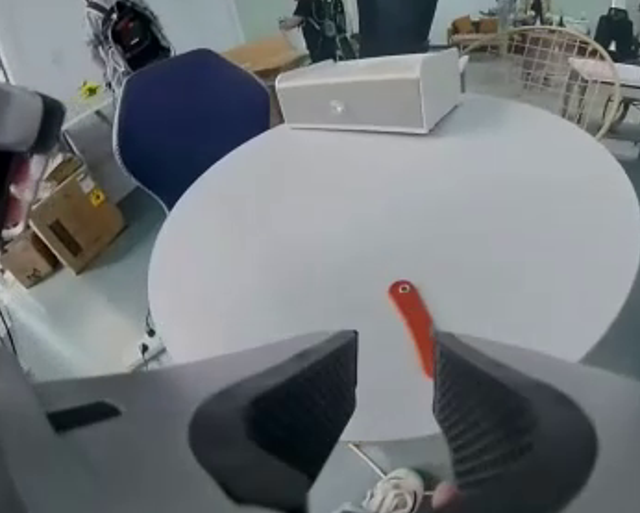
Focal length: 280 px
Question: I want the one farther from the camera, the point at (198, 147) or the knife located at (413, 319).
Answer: the point at (198, 147)

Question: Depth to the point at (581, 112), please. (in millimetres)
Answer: 891 mm

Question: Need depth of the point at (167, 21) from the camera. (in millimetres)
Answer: 2116 mm

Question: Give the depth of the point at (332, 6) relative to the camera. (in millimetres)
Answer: 2246 mm

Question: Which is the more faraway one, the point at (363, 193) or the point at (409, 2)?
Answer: the point at (409, 2)

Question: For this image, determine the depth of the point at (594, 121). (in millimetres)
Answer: 925 mm

